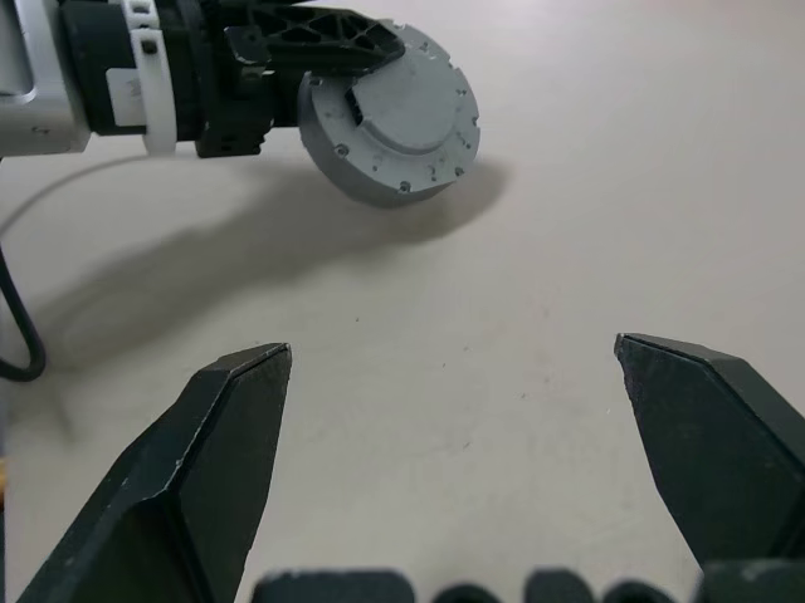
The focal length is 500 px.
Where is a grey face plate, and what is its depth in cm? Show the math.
Location: (393, 135)
Endpoints: (361, 78), (438, 190)
Apparent size = √((438 − 361)² + (190 − 78)²) = 136 px
True size ≈ 5.5 cm
Distance = focal length × true size ÷ apparent size = 500 × 5.5 ÷ 136 = 20.2 cm
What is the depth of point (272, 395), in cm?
9.1
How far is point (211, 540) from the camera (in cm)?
6.4
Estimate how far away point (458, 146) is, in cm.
22.6
